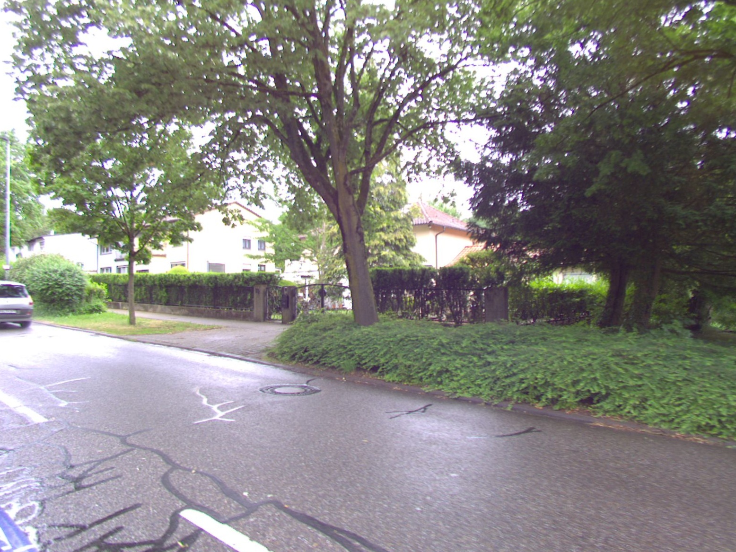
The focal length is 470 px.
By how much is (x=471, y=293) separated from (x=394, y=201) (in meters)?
10.3

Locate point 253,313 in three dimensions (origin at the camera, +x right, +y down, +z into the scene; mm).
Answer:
(-4341, 1381, 17876)

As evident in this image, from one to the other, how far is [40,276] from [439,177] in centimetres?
1752

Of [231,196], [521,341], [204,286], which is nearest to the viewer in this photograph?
[521,341]

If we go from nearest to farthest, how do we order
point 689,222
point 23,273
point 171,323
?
1. point 689,222
2. point 171,323
3. point 23,273

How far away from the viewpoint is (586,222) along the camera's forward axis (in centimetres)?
1185

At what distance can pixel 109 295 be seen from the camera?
85.7 feet

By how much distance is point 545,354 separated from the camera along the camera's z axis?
679cm

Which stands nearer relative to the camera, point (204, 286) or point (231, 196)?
point (231, 196)

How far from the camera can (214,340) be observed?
1315 centimetres

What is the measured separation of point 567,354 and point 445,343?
1967mm

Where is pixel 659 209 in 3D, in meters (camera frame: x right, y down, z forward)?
(5.75, -1.28, 9.42)

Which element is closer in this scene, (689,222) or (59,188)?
(689,222)

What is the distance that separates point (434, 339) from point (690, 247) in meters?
6.46

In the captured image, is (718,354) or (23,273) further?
(23,273)

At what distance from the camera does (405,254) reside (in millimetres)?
20998

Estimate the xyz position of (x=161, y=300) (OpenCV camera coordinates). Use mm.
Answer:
(-9868, 1150, 22387)

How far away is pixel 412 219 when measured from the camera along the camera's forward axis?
22.4 metres

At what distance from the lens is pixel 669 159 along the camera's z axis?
334 inches

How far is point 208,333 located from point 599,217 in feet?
38.0

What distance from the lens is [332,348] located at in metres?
8.94

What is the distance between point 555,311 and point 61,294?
65.8ft

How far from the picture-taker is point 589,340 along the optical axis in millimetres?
7547
